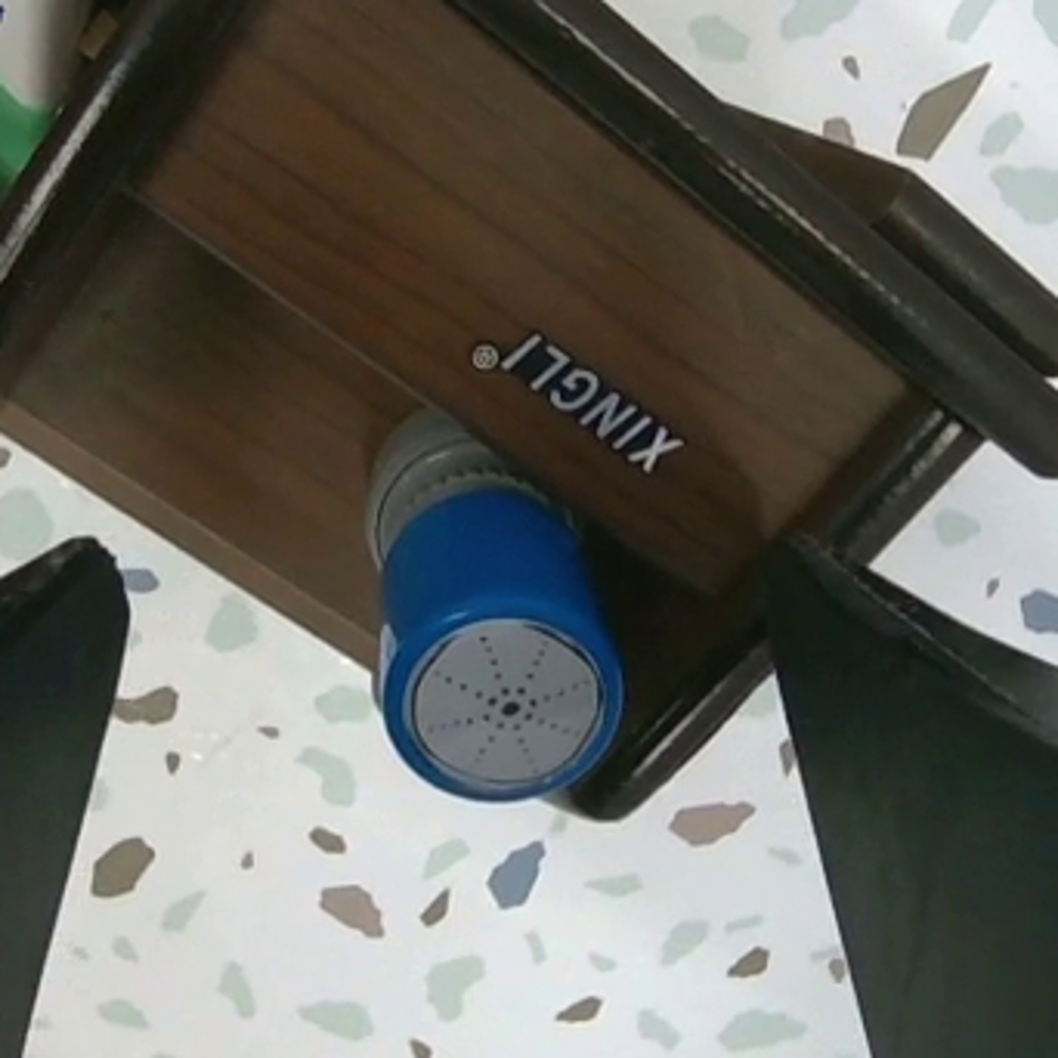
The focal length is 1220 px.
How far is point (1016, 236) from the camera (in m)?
0.285
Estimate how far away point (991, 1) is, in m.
0.269
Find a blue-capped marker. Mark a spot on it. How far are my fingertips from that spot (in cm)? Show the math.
Where the fingertips would meet: at (439, 555), depth ≈ 14.9 cm
Blue-capped marker: at (499, 685), depth ≈ 13.6 cm
Forward = object depth - fingertip depth = 13.6 - 14.9 = -1.3 cm
Right of the fingertips ≈ 0.7 cm
Down from the fingertips ≈ 1.3 cm
Total distance = √(forward² + right² + down²) = √((-1.3)² + 0.7² + 1.3²) = 2.0 cm
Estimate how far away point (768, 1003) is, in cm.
34.3
